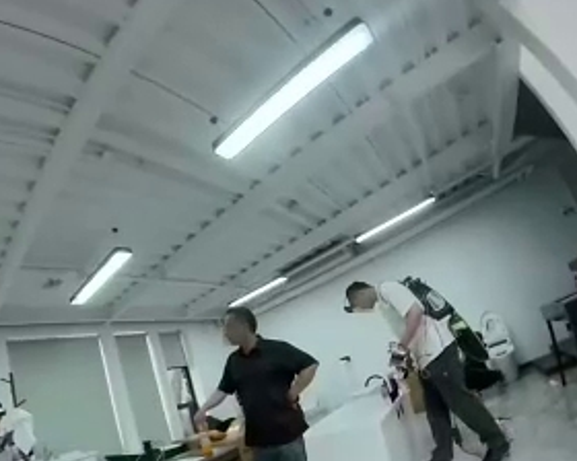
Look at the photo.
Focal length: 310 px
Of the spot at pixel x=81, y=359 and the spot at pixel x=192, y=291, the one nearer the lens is the spot at pixel x=81, y=359.
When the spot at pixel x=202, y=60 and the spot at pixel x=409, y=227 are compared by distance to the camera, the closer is the spot at pixel x=202, y=60.
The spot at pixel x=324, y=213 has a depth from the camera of 14 ft.
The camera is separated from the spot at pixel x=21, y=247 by 6 ft.
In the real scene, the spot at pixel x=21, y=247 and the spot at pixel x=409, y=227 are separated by 16 ft, point to point.
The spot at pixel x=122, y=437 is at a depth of 11 ft.
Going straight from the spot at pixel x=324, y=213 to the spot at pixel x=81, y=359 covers 13 ft.
